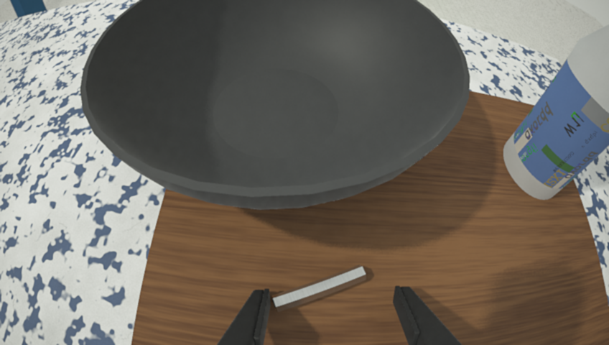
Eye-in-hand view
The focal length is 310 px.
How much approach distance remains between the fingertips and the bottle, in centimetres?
2.0 cm
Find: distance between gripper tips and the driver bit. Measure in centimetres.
0.7 cm
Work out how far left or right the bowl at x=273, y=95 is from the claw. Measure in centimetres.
Left: 3.4 cm
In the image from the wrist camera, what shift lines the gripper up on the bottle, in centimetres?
Right: 13.2 cm / up: 8.1 cm
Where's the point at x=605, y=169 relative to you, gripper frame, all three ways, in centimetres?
Right: 27.1 cm / up: 4.1 cm / forward: 7.9 cm
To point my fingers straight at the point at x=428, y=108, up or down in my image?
Up
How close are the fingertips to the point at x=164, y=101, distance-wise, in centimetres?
14.5 cm
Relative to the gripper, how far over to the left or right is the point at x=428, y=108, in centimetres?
Right: 5.1 cm
